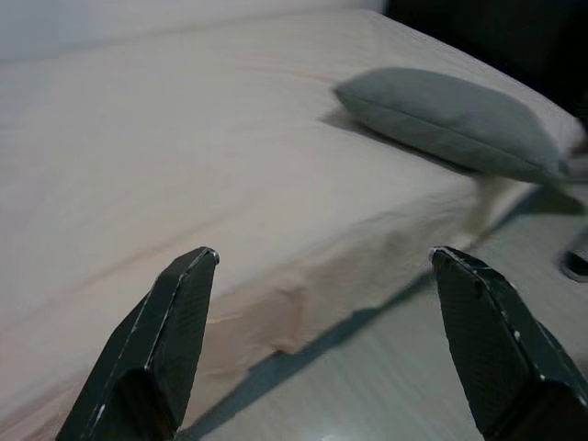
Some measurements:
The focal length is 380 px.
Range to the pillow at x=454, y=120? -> Depth: 64.2 centimeters.
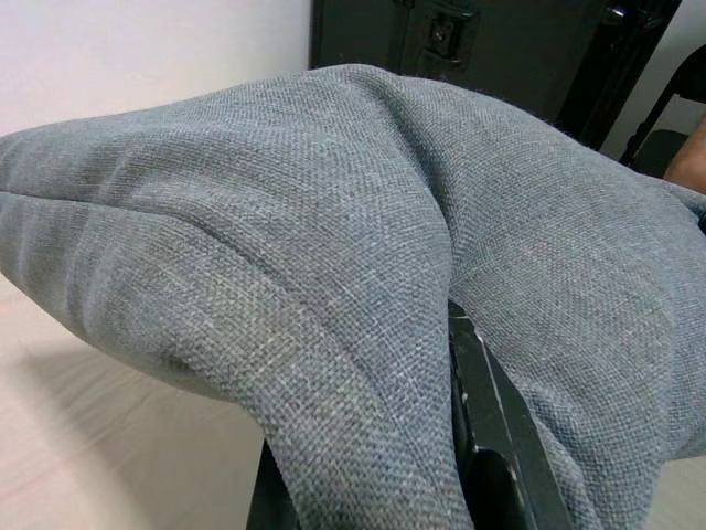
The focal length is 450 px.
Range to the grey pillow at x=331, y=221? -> Depth: 7.2 centimeters.
